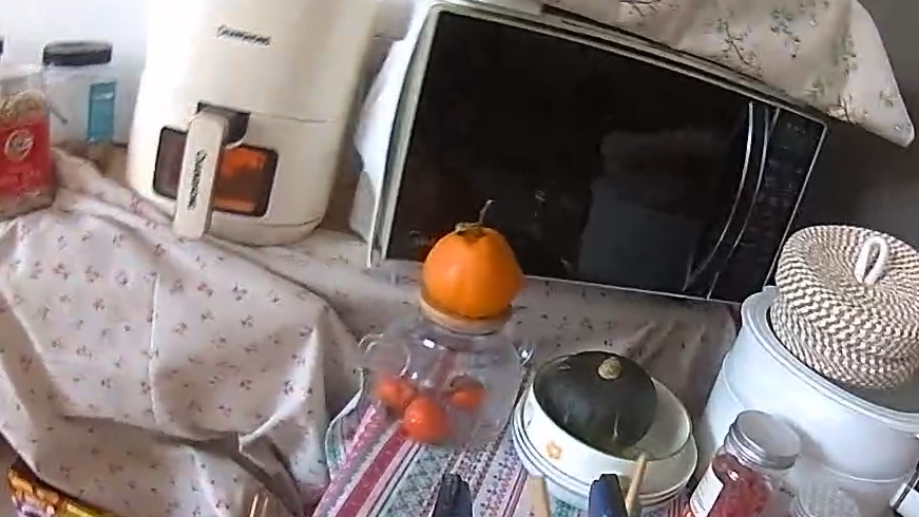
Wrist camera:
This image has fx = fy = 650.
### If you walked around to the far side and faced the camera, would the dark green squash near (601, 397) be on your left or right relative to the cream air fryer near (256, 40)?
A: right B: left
B

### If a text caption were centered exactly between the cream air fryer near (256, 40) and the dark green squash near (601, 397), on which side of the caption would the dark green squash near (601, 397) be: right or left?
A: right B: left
A

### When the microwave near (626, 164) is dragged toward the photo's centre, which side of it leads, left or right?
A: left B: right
A

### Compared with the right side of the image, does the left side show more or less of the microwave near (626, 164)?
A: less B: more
A

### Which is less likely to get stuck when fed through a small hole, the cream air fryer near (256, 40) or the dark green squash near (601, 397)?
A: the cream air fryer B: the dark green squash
B

